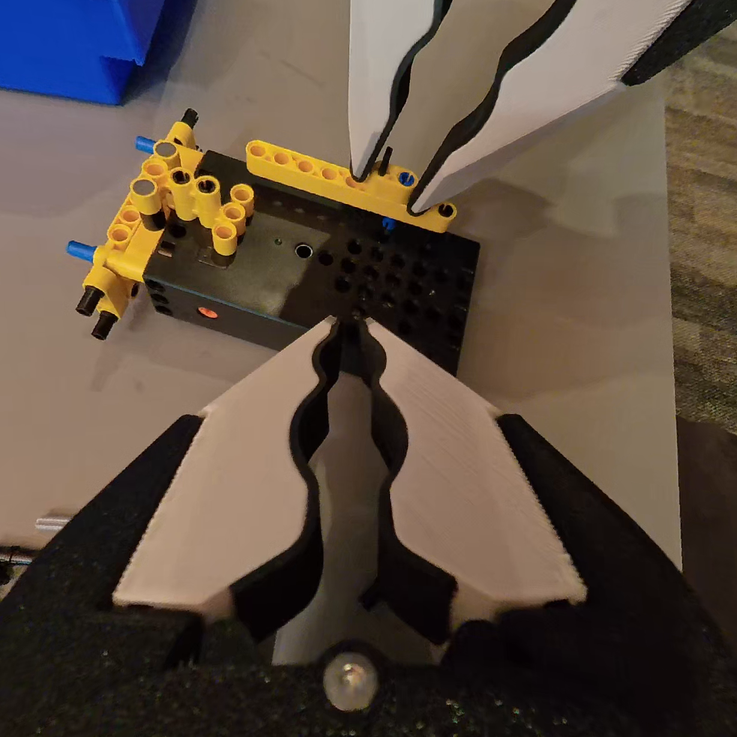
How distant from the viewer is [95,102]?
0.209m

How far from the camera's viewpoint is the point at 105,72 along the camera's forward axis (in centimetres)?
19.4

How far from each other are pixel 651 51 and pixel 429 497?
10.3 cm

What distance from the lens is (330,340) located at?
122 mm

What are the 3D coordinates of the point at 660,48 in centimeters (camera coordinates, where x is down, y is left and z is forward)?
(-6.6, -6.0, 10.3)

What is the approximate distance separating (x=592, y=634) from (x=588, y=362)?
0.152 metres

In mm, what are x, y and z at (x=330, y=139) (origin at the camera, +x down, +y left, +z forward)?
(-105, 18, 223)

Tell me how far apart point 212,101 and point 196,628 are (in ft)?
0.754

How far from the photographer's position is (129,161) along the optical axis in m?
0.202

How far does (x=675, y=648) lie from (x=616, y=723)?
1.6 cm

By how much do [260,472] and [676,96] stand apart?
6.101 ft

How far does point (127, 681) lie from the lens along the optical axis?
0.054 meters

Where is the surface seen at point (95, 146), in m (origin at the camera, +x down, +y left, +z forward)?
(-0.094, 0.116, 0.202)

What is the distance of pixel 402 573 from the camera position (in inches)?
2.82

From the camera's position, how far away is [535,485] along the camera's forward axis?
0.267 ft

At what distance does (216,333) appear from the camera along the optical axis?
0.582 ft

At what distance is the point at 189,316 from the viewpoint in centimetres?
16.7
